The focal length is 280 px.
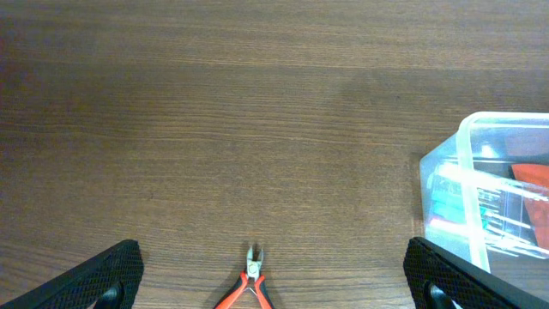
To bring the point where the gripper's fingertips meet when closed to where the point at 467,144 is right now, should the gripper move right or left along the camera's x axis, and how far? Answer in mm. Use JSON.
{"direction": "right", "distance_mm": 153}

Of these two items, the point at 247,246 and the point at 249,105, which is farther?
the point at 249,105

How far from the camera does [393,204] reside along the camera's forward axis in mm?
307

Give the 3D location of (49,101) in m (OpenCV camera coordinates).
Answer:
(-0.289, -0.068, 0.353)

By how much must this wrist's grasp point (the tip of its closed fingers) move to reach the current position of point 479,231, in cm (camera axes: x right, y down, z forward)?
(14.5, 2.0, 9.9)

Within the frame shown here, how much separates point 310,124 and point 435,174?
14.6cm

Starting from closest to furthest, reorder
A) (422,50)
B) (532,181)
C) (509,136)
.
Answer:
(509,136) → (532,181) → (422,50)

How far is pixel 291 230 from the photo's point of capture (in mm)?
300

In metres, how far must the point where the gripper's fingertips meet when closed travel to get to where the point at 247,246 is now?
0.21

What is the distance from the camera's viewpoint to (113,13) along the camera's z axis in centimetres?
39.5

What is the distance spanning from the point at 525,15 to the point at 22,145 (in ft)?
2.23

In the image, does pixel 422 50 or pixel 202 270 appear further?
pixel 422 50

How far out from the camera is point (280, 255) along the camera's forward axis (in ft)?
0.96

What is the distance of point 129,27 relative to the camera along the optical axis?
1.269 ft

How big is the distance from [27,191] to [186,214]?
19.0 centimetres

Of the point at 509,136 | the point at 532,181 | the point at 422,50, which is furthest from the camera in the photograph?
the point at 422,50

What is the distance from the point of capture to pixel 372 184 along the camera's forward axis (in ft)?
1.03

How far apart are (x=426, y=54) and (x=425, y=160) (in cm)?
15.2

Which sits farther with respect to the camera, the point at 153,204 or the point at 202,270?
the point at 153,204

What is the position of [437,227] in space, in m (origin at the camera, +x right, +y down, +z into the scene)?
(0.165, 0.074, 0.280)

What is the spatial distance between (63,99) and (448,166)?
1.485 ft

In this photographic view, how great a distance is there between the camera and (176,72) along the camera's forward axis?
1.191 ft

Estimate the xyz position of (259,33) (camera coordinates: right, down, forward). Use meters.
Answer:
(-0.021, -0.166, 0.380)

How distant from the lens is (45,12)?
397 millimetres

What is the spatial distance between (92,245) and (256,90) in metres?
0.26

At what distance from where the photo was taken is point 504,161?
317 millimetres

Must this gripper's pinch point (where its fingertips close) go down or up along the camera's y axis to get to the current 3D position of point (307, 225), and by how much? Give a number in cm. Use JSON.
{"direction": "down", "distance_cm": 4.2}
